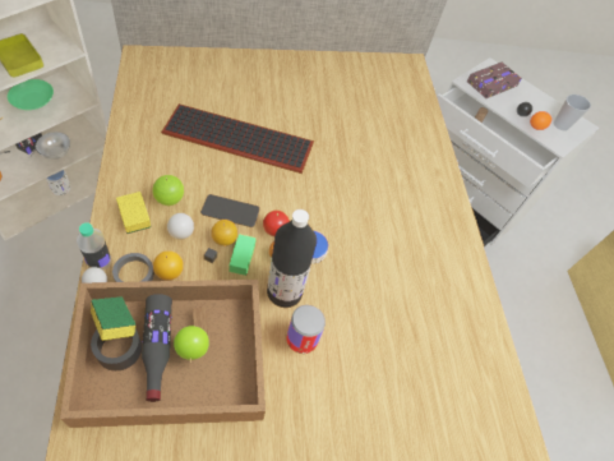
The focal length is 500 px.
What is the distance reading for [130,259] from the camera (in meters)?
1.205

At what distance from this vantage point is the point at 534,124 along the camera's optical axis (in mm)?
1990

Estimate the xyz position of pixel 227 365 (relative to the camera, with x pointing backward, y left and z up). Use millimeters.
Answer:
(-1094, 177, -302)

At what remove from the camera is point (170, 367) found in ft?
3.521

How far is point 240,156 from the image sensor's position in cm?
145.5

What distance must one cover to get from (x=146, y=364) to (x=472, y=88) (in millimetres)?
1703

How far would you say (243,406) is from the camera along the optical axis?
3.210 ft

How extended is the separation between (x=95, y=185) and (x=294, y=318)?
162.7 cm

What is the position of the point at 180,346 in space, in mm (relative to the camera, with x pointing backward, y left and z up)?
(-1020, 265, -243)

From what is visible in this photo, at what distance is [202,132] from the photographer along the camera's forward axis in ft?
4.829

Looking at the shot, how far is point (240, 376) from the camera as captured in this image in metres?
1.085

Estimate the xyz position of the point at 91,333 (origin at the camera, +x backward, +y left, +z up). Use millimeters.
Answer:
(-1089, 490, -235)

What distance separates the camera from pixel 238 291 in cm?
116.0

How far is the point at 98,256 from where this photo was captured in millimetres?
1137

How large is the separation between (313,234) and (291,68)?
0.883 m

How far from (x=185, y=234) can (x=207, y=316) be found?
218 millimetres
